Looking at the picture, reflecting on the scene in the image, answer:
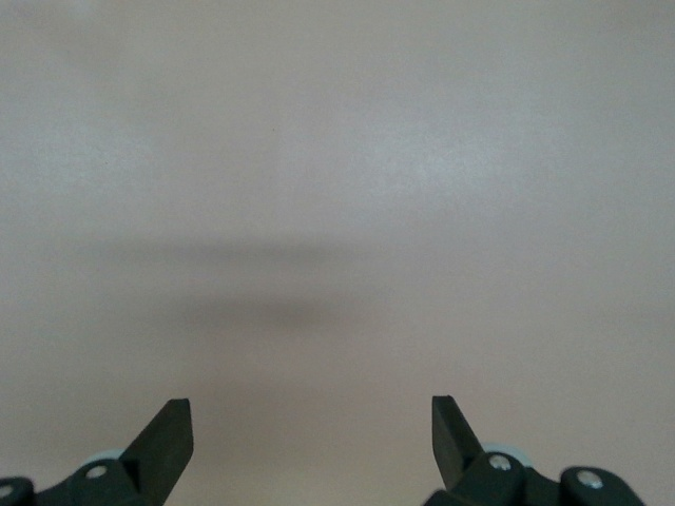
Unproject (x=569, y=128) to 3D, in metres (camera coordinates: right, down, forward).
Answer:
(0.309, -0.171, 0.546)

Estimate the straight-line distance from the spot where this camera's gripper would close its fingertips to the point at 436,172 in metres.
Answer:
0.460

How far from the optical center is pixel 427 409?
0.610 m

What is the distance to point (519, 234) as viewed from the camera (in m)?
0.569

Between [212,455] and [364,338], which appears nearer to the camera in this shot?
[364,338]

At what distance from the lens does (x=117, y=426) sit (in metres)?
0.640

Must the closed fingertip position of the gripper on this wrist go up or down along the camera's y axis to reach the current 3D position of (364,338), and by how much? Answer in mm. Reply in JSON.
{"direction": "down", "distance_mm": 65}

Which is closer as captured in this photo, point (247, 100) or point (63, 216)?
point (247, 100)

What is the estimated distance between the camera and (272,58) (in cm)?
55.6

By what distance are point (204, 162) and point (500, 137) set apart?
0.414 m

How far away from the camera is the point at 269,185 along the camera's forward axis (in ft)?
1.902

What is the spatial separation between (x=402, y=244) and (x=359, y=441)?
12.19 inches

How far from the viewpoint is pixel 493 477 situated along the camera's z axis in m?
0.099

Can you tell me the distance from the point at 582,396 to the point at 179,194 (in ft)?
2.165

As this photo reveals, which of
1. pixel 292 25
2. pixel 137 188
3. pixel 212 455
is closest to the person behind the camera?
pixel 292 25

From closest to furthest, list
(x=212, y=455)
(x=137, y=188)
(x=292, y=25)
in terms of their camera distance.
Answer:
(x=292, y=25), (x=137, y=188), (x=212, y=455)

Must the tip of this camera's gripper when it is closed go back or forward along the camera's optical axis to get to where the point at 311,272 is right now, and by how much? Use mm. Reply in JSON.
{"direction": "forward", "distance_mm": 430}

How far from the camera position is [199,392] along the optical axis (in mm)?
627

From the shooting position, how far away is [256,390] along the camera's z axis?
0.622 metres

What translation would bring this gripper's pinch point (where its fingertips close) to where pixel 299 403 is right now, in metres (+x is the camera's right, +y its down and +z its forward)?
(-0.052, 0.167, 0.457)

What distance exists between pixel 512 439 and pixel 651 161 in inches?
17.30

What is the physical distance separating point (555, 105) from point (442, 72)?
0.519 ft

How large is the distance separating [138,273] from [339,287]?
30.1cm

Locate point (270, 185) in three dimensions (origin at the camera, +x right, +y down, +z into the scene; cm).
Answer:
(-9.9, -9.9, 58.0)

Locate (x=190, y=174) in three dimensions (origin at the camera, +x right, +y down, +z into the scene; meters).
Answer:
(-0.215, -0.115, 0.584)

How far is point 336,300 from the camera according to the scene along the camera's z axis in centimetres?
59.7

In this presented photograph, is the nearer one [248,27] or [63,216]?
[248,27]
